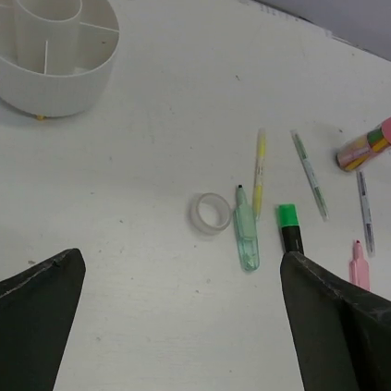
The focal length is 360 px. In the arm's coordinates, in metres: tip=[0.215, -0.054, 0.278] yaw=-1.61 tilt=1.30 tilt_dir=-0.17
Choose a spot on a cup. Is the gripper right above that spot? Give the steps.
Cup: pixel (43, 83)
Going straight down, the gripper lands at: (85, 320)
Error right in the picture ≈ -0.077 m
Error up in the picture ≈ 0.216 m
Picture right, in the arm's axes = (cos(yaw), sin(yaw)) = (cos(-1.61), sin(-1.61)) = (-0.039, -0.999)
Picture up, in the arm's axes = (-sin(yaw), cos(yaw)) = (0.999, -0.039)
Move = error right × picture right + error up × picture up = -0.077 × (-0.039, -0.999) + 0.216 × (0.999, -0.039) = (0.219, 0.068) m
Goal = tip + move = (0.215, -0.054) + (0.219, 0.068) = (0.434, 0.014) m
Distance to move = √(0.219² + 0.068²) = 0.229 m
Lined up (within 0.02 m)? 0.229 ≥ 0.02, so no
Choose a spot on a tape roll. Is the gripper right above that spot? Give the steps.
Tape roll: pixel (208, 213)
Going straight down, the gripper lands at: (85, 320)
Error right in the picture ≈ 0.140 m
Error up in the picture ≈ 0.142 m
Picture right, in the arm's axes = (cos(yaw), sin(yaw)) = (cos(-1.61), sin(-1.61)) = (-0.039, -0.999)
Picture up, in the arm's axes = (-sin(yaw), cos(yaw)) = (0.999, -0.039)
Move = error right × picture right + error up × picture up = 0.140 × (-0.039, -0.999) + 0.142 × (0.999, -0.039) = (0.136, -0.145) m
Goal = tip + move = (0.215, -0.054) + (0.136, -0.145) = (0.351, -0.199) m
Distance to move = √(0.136² + (-0.145)²) = 0.199 m
Lined up (within 0.02 m)? 0.199 ≥ 0.02, so no
